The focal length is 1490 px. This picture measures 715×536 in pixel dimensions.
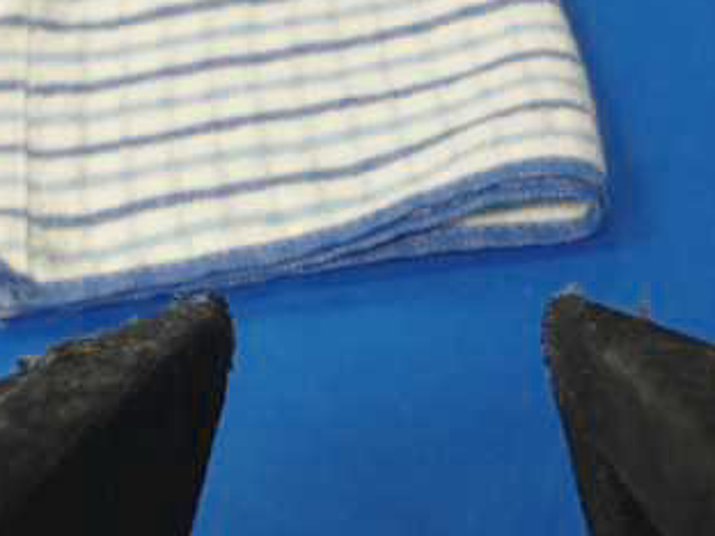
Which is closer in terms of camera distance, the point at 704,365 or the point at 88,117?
the point at 704,365

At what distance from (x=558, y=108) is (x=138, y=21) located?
0.146 meters

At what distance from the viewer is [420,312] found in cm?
39.0

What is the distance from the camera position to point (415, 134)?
42.2 centimetres

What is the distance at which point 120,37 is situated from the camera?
47.2 centimetres

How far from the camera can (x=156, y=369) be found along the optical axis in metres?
0.131

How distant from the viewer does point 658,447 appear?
114mm

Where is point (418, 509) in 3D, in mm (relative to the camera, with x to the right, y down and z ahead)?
(14, 57, 352)

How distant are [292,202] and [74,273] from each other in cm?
6.2

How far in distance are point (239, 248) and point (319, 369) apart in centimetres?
4.3

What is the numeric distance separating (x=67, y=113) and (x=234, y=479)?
143 millimetres

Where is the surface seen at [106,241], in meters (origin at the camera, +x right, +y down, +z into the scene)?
(-0.069, -0.007, 0.413)

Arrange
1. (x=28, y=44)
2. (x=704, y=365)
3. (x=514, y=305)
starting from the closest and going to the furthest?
1. (x=704, y=365)
2. (x=514, y=305)
3. (x=28, y=44)

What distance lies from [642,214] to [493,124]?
0.155 feet

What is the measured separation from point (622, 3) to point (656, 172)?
75 millimetres

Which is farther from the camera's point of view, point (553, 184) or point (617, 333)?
point (553, 184)

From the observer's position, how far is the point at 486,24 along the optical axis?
1.478 ft

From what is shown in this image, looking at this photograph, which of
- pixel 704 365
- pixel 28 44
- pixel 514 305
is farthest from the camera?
pixel 28 44

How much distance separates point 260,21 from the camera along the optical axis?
470 mm

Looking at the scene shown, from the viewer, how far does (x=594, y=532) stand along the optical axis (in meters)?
0.141

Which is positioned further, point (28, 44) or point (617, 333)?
point (28, 44)

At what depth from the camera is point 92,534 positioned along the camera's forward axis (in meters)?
0.118

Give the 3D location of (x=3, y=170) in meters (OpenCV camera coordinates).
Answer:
(-0.102, -0.028, 0.432)
